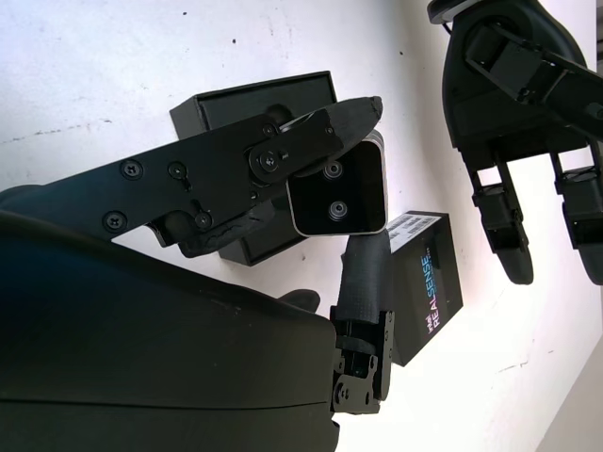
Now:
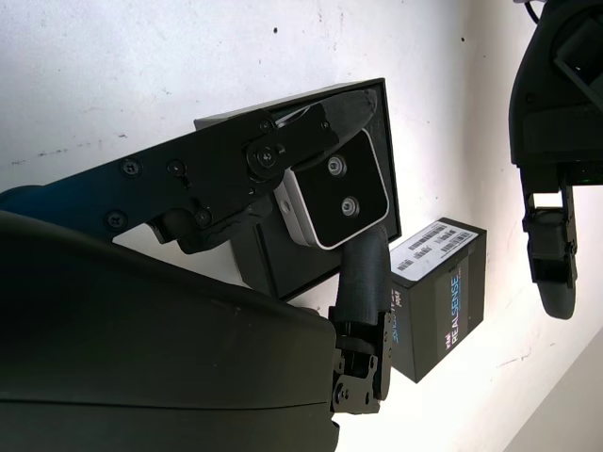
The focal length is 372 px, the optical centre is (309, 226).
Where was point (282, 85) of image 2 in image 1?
[243, 84]
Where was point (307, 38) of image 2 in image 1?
[262, 47]
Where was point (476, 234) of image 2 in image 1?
[439, 218]
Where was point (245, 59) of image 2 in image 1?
[210, 63]
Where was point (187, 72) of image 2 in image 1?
[161, 72]
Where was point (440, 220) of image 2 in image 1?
[407, 213]
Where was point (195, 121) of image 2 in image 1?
[170, 111]
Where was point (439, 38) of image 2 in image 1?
[380, 51]
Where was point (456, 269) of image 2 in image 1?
[424, 249]
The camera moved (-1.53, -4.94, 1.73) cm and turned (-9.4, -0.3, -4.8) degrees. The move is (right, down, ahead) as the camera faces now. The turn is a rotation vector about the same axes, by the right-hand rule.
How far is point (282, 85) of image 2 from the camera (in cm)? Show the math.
Match in image 1: (243, 84)
Lens distortion: small
Corrected for the turn = (243, 84) rotated by (9.4, 0.3, 4.8) degrees = (255, 3)
Shift in y = 3 - 85 = -82 px
Pixels from centre = 3 - 226 = -223 px
Depth = (focal length × move down - pixels from centre × move ahead) / shift = (372 × (-4.94) - (-223) × 1.73) / (-82) = (-1837.68 - (-385.79)) / (-82) = -1451.89 / (-82) = 17.7 cm
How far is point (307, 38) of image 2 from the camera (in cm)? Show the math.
Match in image 1: (262, 47)
Lens distortion: small
Corrected for the turn = (262, 47) rotated by (9.4, 0.3, 4.8) degrees = (279, -39)
Shift in y = -39 - 38 = -77 px
Pixels from centre = -39 - 226 = -265 px
Depth = (focal length × move down - pixels from centre × move ahead) / shift = (372 × (-4.94) - (-265) × 1.73) / (-77) = (-1837.68 - (-458.45)) / (-77) = -1379.23 / (-77) = 17.9 cm
